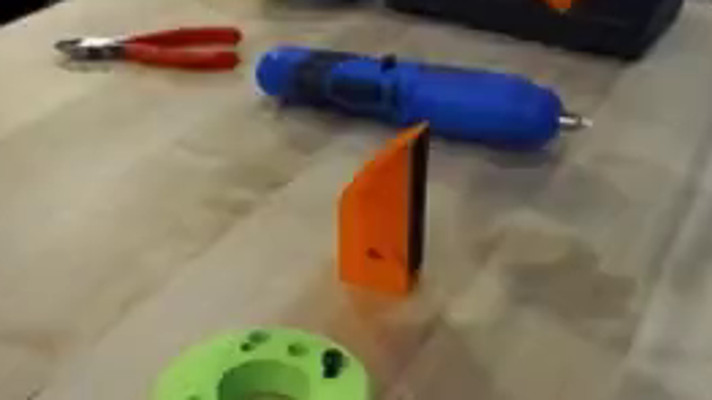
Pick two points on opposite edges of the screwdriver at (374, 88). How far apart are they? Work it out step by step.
Actual size ≈ 22.3 cm
Endpoints: (256, 69), (586, 124)
Apparent size = √((586 - 256)² + (124 - 69)²) = 335 px
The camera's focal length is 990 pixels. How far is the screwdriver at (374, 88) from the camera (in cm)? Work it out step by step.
Distance from the camera = focal length · actual size / apparent size = 990 · 22.3 / 335 = 65.9 cm
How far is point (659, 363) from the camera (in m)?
0.471
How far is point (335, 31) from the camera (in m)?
0.807
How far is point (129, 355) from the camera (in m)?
0.451
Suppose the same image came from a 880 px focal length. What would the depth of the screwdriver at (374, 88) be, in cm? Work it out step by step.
Distance from the camera = focal length · actual size / apparent size = 880 · 22.3 / 335 = 58.6 cm
